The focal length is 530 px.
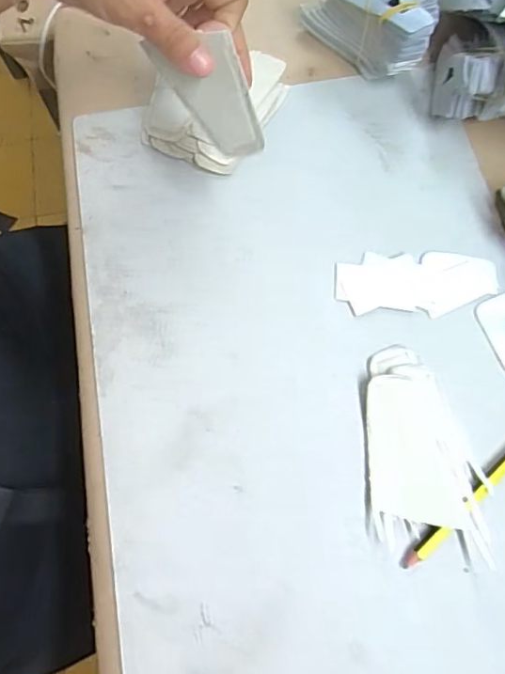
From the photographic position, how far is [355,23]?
1.220ft

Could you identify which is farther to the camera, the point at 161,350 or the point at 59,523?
the point at 59,523

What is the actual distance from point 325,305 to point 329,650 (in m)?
0.196

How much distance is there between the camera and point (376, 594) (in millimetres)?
364

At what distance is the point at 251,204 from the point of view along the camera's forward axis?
0.382 metres

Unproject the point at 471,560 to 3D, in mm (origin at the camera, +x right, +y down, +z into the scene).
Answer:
(124, 121, 368)

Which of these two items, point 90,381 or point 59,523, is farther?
point 59,523

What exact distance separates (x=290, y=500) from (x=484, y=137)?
299 mm

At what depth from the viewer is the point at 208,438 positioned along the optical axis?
14.49 inches

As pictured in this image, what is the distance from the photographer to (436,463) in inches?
14.60

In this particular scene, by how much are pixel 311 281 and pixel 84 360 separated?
0.166 m

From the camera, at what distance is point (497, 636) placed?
0.366m

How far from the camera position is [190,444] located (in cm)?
36.7

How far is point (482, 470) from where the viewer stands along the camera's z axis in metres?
0.374

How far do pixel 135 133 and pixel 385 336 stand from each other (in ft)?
0.769

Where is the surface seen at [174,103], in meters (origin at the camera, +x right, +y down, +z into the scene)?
(-0.060, -0.179, 0.370)

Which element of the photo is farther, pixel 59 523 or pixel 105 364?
pixel 59 523

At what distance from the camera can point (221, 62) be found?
0.869 ft

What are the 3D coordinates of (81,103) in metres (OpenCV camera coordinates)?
(-0.137, -0.185, 0.376)

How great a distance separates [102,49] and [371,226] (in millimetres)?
258

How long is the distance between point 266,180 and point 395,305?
0.128m
